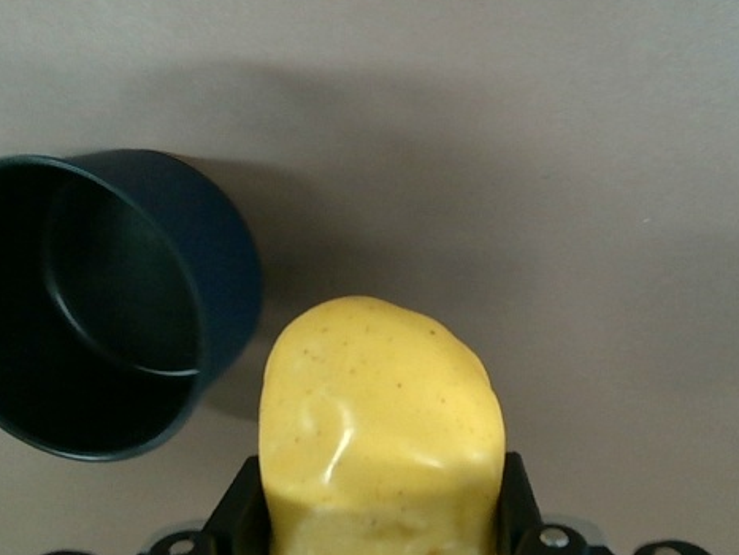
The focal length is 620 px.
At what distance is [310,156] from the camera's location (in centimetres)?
35.7

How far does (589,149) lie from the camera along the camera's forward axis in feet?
1.03

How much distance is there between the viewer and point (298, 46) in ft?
1.11

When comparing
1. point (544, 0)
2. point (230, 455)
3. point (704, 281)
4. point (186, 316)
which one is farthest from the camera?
point (230, 455)

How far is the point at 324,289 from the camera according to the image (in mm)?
382

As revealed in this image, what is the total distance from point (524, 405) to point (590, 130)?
0.17 metres

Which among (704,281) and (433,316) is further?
(433,316)

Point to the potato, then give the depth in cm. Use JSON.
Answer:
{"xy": [381, 463], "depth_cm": 12.2}

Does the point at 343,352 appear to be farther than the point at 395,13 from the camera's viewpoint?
No

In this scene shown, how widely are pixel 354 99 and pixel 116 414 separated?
0.785ft

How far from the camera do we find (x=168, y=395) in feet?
1.32

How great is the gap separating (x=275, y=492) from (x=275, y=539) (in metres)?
0.01

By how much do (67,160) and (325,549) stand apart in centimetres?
25.0

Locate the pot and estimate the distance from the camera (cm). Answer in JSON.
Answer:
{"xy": [78, 295], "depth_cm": 42.8}

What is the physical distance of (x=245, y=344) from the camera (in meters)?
0.38

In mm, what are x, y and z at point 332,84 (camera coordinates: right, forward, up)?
(-20, 341, 107)

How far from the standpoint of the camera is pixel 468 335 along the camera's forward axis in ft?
1.20

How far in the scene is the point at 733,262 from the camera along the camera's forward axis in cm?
31.1

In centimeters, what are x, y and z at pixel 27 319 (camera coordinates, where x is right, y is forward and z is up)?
(-21.5, 40.8, -2.6)
